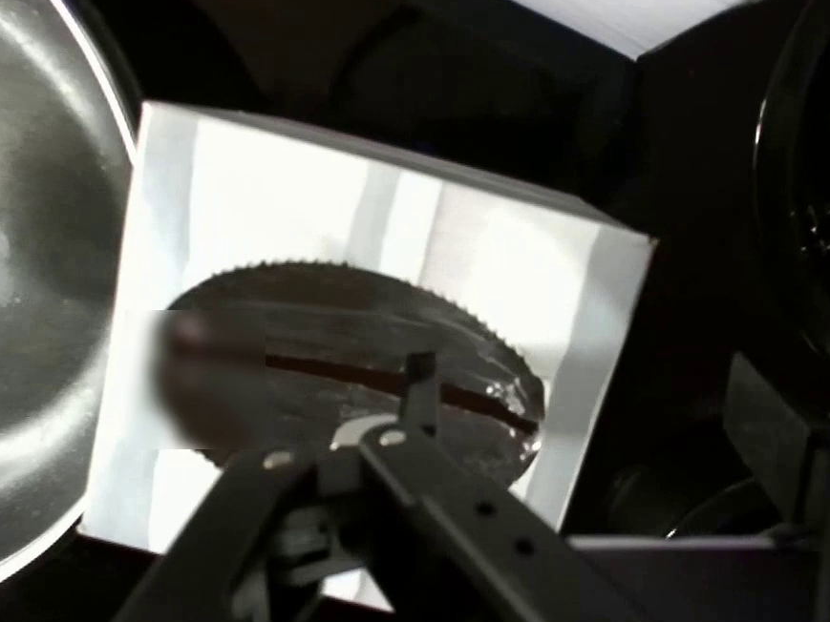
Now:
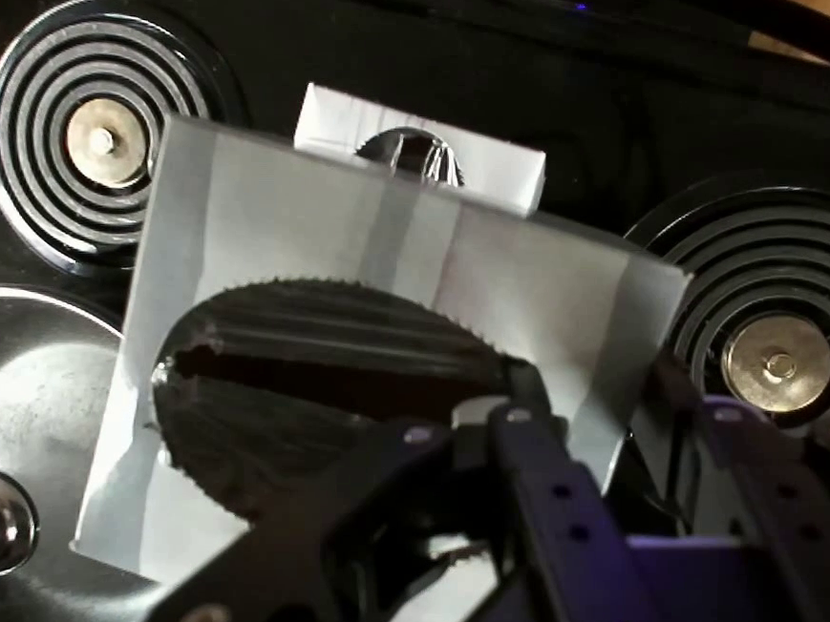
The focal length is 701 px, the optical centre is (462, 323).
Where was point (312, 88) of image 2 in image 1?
out of view
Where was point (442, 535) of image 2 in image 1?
on the gripper
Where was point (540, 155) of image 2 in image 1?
out of view
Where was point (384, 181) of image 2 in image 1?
moved
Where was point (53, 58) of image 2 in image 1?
out of view
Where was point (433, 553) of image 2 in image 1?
on the gripper
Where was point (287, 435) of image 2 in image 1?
moved
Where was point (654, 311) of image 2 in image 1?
moved
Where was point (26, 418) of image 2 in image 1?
out of view
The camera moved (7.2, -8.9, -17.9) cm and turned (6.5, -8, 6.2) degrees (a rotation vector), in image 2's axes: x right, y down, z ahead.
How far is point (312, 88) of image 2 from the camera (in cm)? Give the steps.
Match in image 1: out of view, so can't triangulate
Estimated depth ≈ 31.2 cm
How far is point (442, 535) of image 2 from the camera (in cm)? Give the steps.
Match in image 1: it moves with the camera, so can't triangulate
Estimated depth ≈ 12.1 cm
